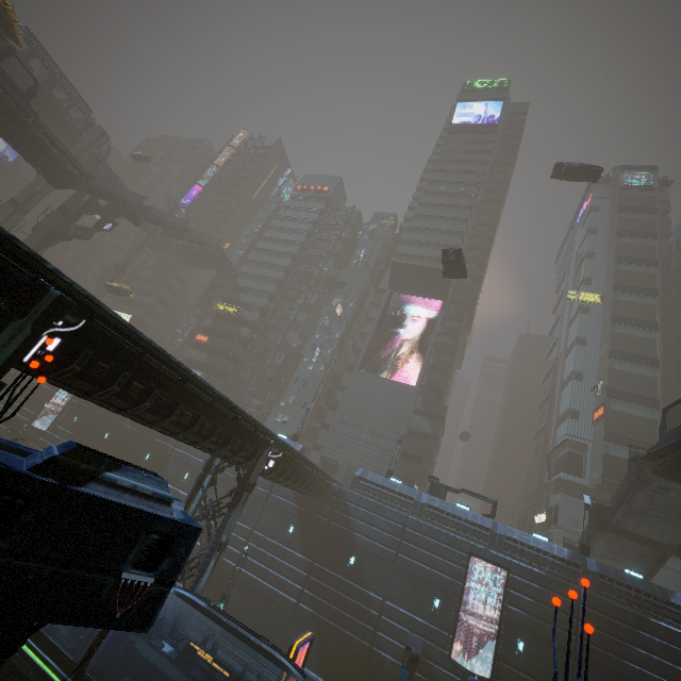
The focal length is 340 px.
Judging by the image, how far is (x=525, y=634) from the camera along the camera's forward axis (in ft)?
74.3

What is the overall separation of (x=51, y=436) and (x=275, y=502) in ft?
96.2

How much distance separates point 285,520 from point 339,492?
5295 millimetres

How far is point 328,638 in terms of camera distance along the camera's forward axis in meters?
24.8

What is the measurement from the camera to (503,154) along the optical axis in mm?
69750

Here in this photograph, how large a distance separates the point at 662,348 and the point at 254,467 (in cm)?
5910

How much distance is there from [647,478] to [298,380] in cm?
3886

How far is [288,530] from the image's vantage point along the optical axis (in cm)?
2905

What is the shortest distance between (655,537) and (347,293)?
45.2 m

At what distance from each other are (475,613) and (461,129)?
248 feet

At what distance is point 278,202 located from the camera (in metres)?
72.4

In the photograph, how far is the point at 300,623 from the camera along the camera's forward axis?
2561 centimetres

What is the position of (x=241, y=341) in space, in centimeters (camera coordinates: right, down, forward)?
(-1567, 8, 5362)

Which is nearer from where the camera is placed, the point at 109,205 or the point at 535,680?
the point at 535,680

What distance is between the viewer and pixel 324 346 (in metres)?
52.9

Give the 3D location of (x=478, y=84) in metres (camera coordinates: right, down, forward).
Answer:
(27.34, -50.78, 67.56)

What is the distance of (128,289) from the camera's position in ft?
145

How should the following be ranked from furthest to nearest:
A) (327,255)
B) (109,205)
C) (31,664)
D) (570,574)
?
(327,255) → (109,205) → (570,574) → (31,664)

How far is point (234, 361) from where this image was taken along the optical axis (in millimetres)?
53062

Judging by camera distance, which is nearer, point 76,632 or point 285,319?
point 76,632

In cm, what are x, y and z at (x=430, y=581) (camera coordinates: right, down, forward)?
(661, 1773, 2505)

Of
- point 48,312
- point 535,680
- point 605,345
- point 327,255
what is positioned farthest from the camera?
point 327,255

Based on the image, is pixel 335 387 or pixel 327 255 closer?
pixel 335 387
